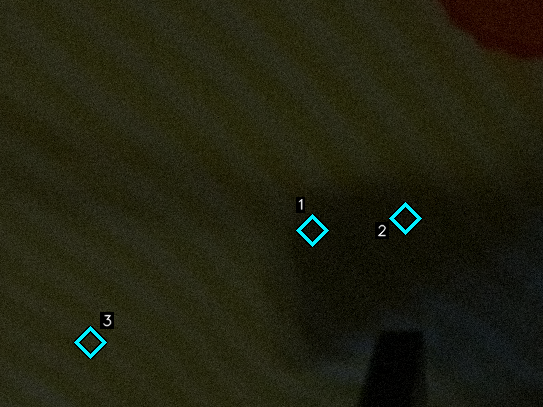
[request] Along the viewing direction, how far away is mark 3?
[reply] About 19.6 centimeters
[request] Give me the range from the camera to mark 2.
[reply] About 16.4 centimeters
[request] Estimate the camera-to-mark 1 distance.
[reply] About 17.0 centimeters
